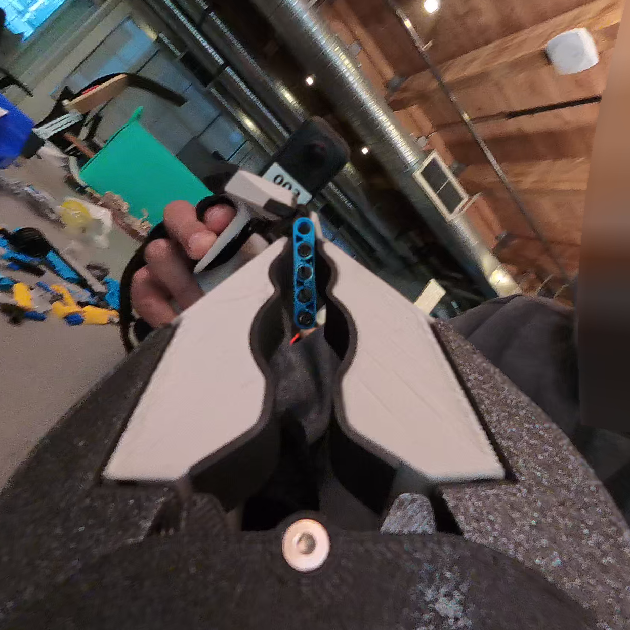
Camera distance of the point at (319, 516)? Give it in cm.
About 36.2 cm.
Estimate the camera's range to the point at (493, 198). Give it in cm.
Around 464.0 cm.
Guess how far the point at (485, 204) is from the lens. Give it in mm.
It's roughly 4870 mm from the lens.
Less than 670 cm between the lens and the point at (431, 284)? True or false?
True.
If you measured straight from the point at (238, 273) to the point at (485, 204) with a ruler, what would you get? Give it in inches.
Looks like 211.7 in.
